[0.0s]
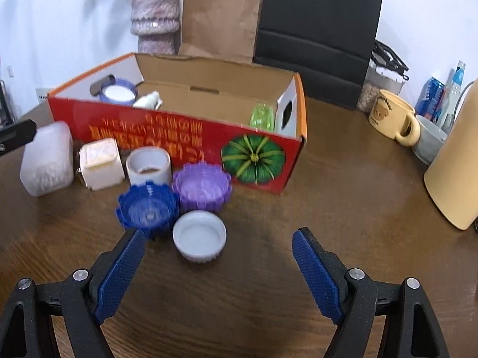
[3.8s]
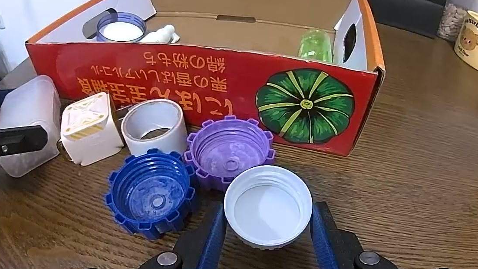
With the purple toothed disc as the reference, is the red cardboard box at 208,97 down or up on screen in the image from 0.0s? Up.
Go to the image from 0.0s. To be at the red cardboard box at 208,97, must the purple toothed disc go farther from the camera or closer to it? Farther.
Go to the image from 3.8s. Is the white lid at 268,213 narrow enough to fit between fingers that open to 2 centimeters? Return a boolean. False
